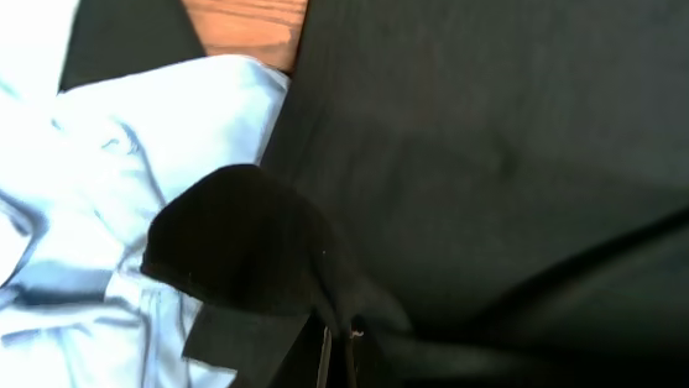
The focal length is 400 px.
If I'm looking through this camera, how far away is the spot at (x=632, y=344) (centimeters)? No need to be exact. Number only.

24

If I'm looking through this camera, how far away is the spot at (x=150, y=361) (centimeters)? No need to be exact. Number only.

20

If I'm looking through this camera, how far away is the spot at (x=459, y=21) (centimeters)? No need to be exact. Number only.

21

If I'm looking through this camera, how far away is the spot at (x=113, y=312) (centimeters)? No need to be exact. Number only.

19

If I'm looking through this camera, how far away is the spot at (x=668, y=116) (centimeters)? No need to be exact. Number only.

22

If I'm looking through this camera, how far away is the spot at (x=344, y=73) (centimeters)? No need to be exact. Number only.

20

